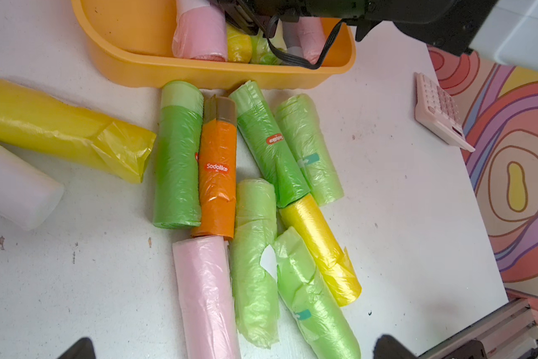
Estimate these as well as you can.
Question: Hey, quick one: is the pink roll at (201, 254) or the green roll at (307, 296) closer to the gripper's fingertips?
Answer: The pink roll.

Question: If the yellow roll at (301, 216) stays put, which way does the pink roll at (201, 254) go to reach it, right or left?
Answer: Right.

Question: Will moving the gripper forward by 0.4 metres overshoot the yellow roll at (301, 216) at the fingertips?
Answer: Yes.

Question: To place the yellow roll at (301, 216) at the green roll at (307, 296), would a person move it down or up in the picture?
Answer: Down.

